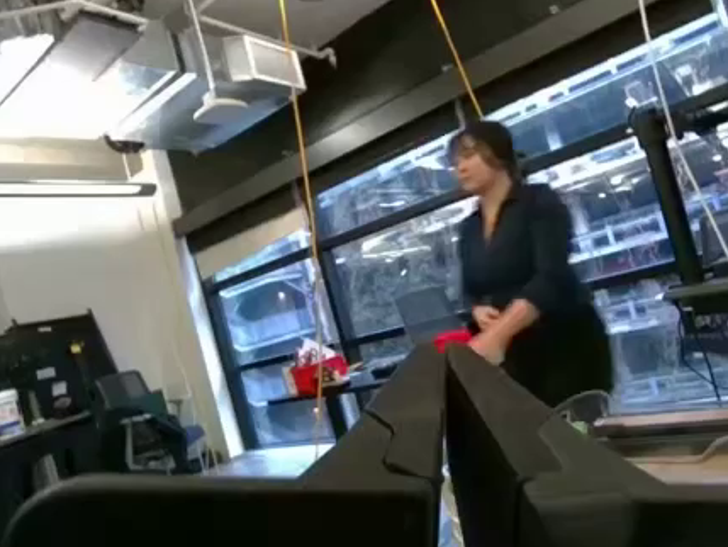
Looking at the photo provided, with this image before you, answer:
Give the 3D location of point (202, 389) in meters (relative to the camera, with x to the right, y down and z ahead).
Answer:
(-1.165, 0.843, 4.022)

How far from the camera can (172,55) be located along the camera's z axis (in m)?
2.763

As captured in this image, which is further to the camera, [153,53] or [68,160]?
[68,160]

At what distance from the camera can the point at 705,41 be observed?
2237 millimetres

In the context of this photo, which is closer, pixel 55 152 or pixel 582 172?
pixel 582 172

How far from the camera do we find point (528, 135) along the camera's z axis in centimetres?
268.0

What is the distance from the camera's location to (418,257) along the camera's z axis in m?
3.063

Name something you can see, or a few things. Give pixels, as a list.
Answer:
- person [523, 282]

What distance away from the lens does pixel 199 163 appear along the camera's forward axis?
3.827m

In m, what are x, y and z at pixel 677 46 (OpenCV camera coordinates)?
(1.350, -0.974, 2.290)

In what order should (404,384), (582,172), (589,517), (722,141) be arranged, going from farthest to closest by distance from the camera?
(582,172), (722,141), (404,384), (589,517)

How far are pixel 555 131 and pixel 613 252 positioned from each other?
2.095ft

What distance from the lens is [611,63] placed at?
2.439m

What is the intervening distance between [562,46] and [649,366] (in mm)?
1550

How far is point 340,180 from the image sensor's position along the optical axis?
3.284m

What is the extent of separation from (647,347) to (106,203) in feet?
11.289

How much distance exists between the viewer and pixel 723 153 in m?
1.977

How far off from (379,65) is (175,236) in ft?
6.579
